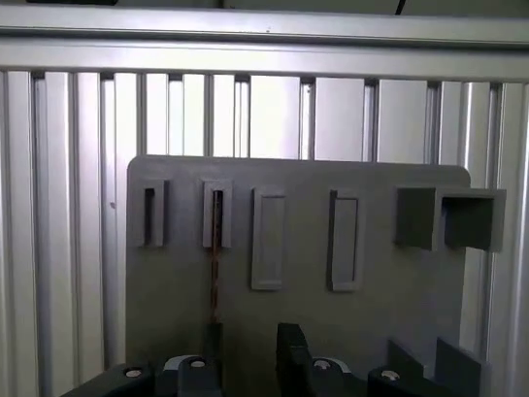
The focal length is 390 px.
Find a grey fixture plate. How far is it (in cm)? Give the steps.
Location: (404, 297)
Endpoints: (127, 293), (460, 303)
Apparent size = √((460 − 127)² + (303 − 293)²) = 333 px
Real size ≈ 20.4 cm
Distance = focal length × real size ÷ apparent size = 390 × 20.4 ÷ 333 = 23.9 cm
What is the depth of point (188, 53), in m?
0.224
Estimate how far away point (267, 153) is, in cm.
22.9
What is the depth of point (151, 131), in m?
0.226
